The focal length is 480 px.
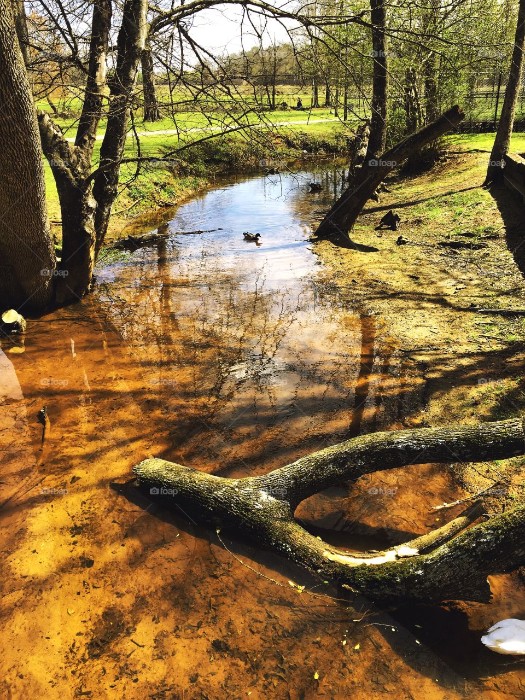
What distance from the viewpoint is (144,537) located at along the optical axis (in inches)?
152

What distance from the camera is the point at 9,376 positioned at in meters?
6.06

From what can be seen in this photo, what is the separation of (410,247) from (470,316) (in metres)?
3.92

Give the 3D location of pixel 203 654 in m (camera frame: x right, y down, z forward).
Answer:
(-0.37, 1.91, 3.04)

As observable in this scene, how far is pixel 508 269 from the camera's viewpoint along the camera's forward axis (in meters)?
8.62

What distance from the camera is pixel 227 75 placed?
20.1ft

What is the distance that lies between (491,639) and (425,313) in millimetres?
5169

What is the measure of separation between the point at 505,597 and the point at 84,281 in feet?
24.7

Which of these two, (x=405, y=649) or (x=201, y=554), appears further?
(x=201, y=554)

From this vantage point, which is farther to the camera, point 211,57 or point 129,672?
point 211,57

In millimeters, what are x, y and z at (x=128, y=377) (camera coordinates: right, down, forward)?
(-1683, 348, 6078)

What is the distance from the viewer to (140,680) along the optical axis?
9.53 feet

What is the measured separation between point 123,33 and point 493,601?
911 centimetres

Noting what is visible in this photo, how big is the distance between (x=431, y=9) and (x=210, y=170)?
51.0ft

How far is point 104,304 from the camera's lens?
8289 millimetres

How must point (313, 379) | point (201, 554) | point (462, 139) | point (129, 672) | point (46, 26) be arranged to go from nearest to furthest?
point (129, 672), point (201, 554), point (313, 379), point (46, 26), point (462, 139)

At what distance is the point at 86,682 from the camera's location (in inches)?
114

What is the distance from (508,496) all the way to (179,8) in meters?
7.65

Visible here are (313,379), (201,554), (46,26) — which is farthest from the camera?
(46,26)

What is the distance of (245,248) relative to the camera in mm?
11234

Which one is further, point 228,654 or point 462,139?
point 462,139

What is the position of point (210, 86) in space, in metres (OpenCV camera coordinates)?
(-0.66, -3.35, 6.13)

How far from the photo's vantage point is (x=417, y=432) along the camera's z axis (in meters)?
4.06
